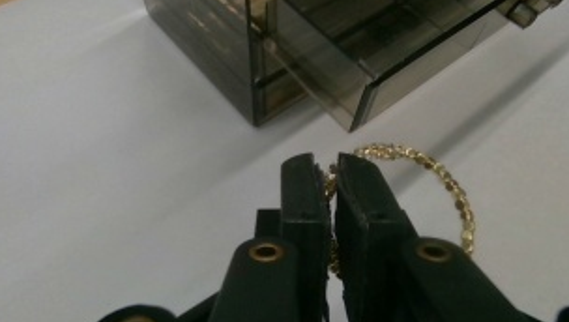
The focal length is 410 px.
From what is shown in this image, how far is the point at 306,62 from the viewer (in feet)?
0.561

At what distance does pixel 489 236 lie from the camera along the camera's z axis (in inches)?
8.62

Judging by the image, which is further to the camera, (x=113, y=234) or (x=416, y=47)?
(x=416, y=47)

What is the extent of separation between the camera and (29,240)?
0.687 feet

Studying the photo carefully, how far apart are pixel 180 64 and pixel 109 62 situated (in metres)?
0.048

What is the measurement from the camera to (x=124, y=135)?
0.805 feet

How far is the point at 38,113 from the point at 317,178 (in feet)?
0.752

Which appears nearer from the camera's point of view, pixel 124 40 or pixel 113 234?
pixel 113 234

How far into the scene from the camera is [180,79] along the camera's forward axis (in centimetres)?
27.0

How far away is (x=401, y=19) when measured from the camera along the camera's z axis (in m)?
0.280

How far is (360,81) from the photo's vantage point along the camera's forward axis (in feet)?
0.481

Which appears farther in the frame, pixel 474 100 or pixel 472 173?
pixel 474 100

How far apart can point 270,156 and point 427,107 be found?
0.109 meters

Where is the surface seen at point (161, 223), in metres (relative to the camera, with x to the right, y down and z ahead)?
(-0.066, 0.034, 0.217)

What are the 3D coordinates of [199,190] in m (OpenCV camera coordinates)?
(-0.048, 0.016, 0.229)

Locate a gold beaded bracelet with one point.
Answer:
(438, 190)

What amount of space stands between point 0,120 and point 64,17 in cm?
9.5

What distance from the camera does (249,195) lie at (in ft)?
0.748
